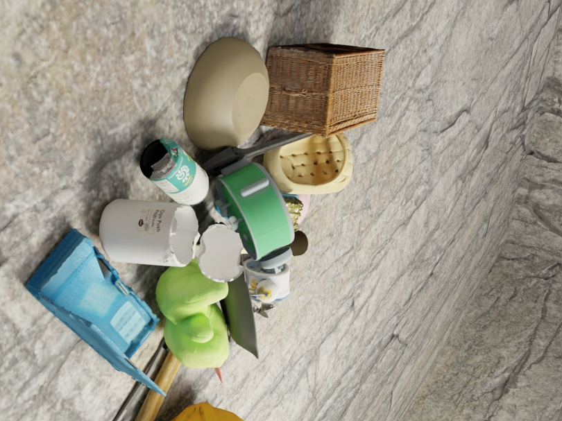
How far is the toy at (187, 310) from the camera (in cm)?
90.5
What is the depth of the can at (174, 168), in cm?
79.6
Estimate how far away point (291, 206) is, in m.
0.946
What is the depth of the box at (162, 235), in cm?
76.5
